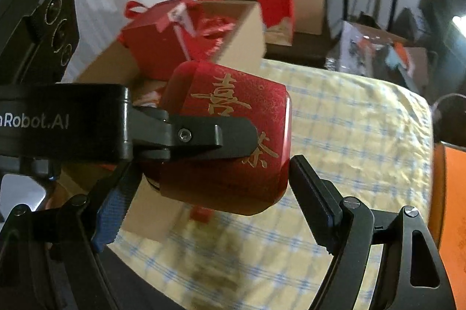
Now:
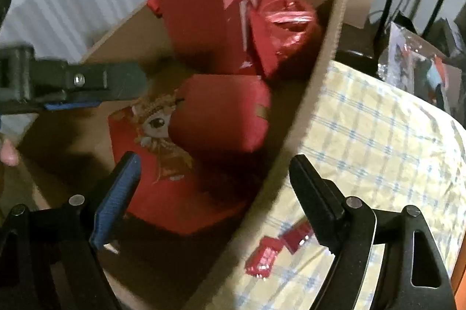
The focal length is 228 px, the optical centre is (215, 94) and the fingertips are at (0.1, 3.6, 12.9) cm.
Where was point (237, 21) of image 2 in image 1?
[175, 40]
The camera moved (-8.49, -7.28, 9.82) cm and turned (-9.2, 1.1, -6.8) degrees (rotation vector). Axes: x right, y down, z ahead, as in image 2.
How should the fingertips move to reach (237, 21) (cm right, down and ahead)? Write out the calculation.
Same point in image 1: (175, 40)
Lens distortion: small
Corrected for the turn = (175, 40) rotated by (9.2, -1.1, 6.8) degrees = (177, -6)
Parallax in x = 177 − 237 = -60 px
Pixels from centre = 177 − 215 = -38 px
Depth = (focal length × move right − pixels from centre × move ahead) / parallax = (228 × (-8.49) − (-38) × 9.82) / (-60) = (-1935.72 − (-373.16)) / (-60) = -1562.56 / (-60) = 26.0 cm
Right of the camera ≈ 2.7 cm
Down from the camera ≈ -8.6 cm
Offset = (right, down, depth) − fingertips = (2.7, -8.6, 26.0) − (0.1, 3.6, 12.9) = (2.6, -12.2, 13.1) cm
Would the fingertips close on that exact spot? no
